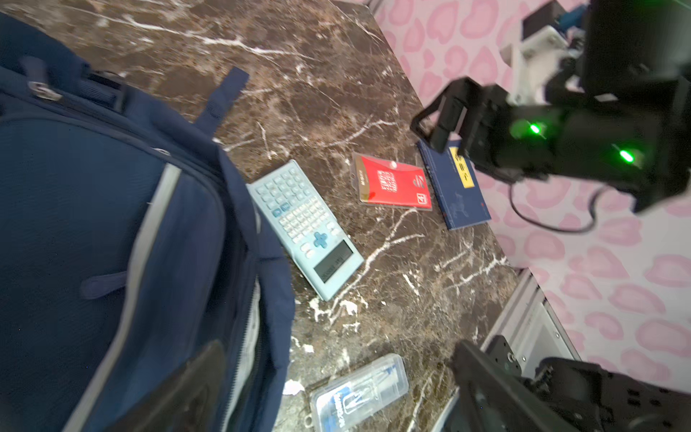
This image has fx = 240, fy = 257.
What does the red packet at pixel (389, 183) measure across? Measure in cm. Just the number.
Answer:
7.8
what is distance between the red packet at pixel (389, 183) and the book at pixel (452, 173)
Measure in cm. Just the number.
Answer:
19.1
Which is farther from the spot the photo was taken from, the book at pixel (452, 173) or the red packet at pixel (389, 183)?
Answer:
book
How far into the scene is the light blue calculator at pixel (320, 248), counting from the camera? Measure in cm. Just the number.
Answer:
30.8
